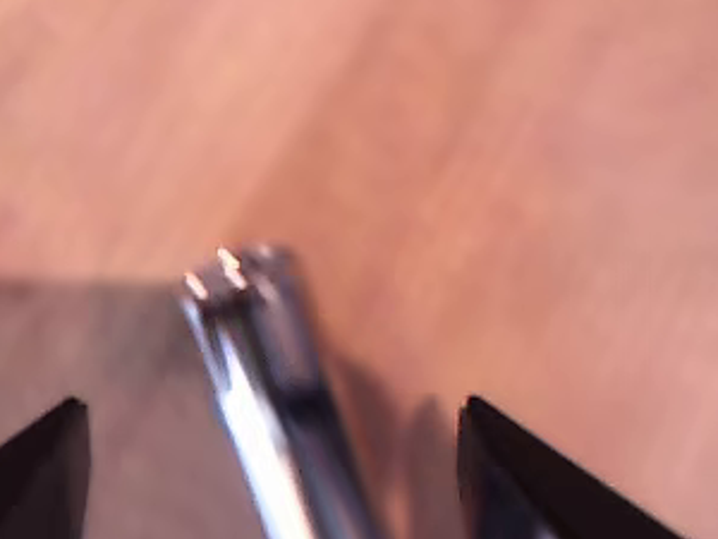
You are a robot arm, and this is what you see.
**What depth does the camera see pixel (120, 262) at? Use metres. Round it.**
It's about 0.14 m away.

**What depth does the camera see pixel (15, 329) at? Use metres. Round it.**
It's about 0.14 m away.

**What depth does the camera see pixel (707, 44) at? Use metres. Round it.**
It's about 0.16 m away.

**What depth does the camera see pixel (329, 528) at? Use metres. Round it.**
It's about 0.15 m away.

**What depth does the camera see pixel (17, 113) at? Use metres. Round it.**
It's about 0.14 m away.

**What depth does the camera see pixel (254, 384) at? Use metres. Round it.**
It's about 0.14 m away.

